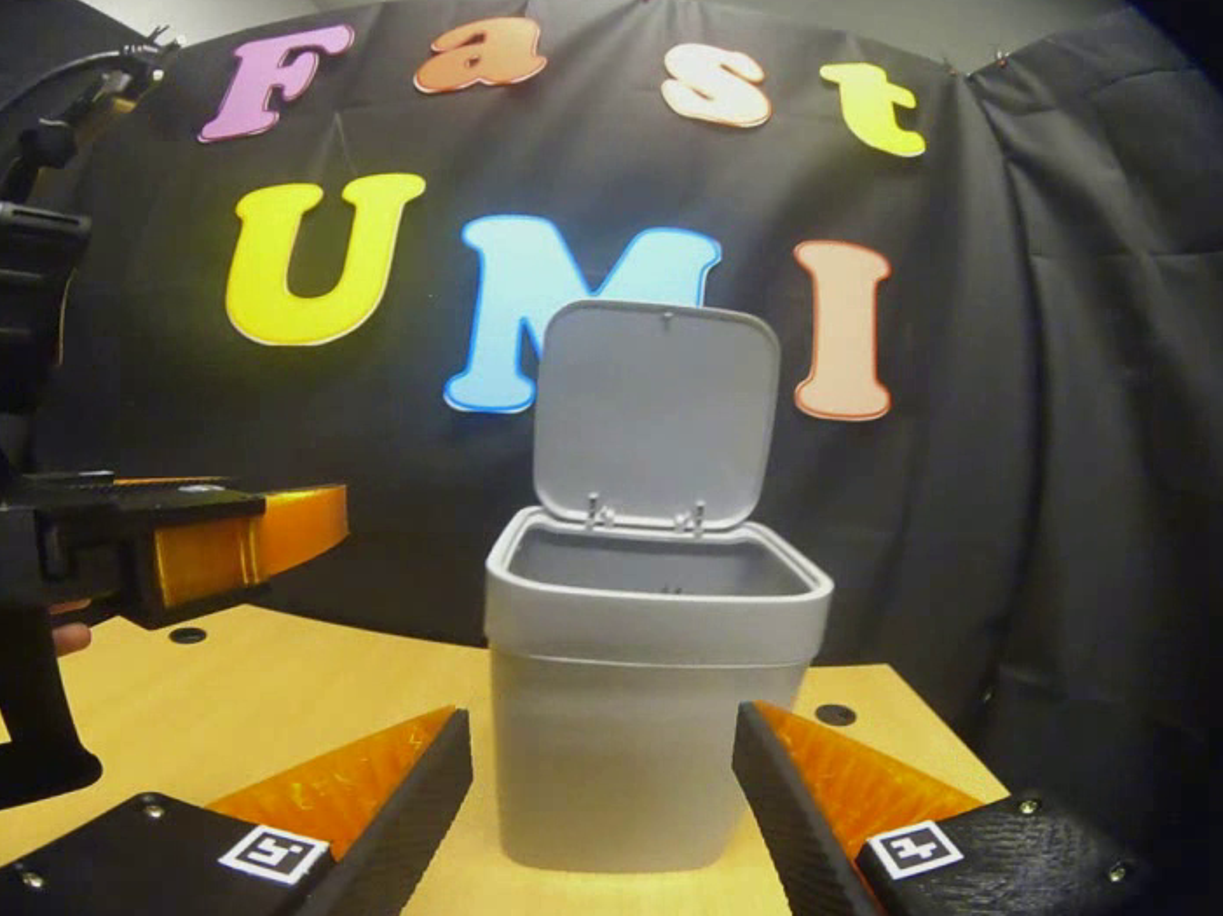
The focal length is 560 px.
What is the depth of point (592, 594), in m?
0.245
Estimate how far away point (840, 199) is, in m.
0.714
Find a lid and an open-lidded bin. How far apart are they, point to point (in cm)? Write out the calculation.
Lid: pixel (658, 372), depth ≈ 42.7 cm
Open-lidded bin: pixel (658, 604), depth ≈ 24.6 cm
Offset across the image ≈ 15.8 cm
Depth offset = 42.7 − 24.6 = 18.1 cm
Distance = √(offset across the image² + depth offset²) = √(15.8² + 18.1²) = 24.0 cm
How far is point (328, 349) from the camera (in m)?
0.654
